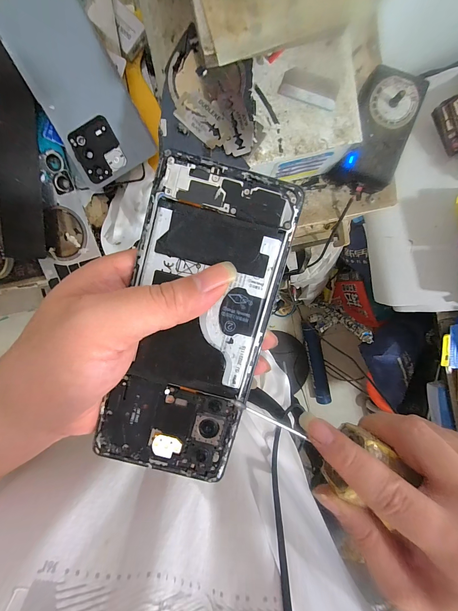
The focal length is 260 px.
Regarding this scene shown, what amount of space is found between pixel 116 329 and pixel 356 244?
35.37 inches

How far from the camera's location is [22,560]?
135mm

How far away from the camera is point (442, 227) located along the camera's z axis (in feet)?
2.170

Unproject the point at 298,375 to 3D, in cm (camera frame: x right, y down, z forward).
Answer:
(35.7, 35.9, 131.9)

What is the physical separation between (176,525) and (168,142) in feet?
0.850

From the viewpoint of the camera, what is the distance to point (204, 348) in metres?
0.135

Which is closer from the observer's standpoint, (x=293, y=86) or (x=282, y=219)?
(x=282, y=219)

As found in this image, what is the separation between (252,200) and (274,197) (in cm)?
1.1

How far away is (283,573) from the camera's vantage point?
0.168 metres

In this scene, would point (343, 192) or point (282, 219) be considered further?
point (343, 192)

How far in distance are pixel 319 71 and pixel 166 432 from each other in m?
0.251

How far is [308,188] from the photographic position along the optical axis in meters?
0.262

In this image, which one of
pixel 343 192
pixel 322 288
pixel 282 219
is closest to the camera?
pixel 282 219

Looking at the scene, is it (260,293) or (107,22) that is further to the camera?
(107,22)

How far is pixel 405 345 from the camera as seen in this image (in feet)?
2.871

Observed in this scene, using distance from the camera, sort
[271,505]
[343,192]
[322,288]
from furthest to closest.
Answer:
[322,288]
[343,192]
[271,505]

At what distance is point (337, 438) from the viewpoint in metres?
0.142

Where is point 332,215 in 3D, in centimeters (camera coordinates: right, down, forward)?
(10.7, -9.2, 26.4)

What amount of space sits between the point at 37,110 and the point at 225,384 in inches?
11.48

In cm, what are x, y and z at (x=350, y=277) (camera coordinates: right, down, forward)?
(48.9, -11.1, 103.3)

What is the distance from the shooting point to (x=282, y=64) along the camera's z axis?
177 millimetres

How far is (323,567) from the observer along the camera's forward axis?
0.681ft

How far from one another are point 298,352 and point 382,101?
46.47 inches
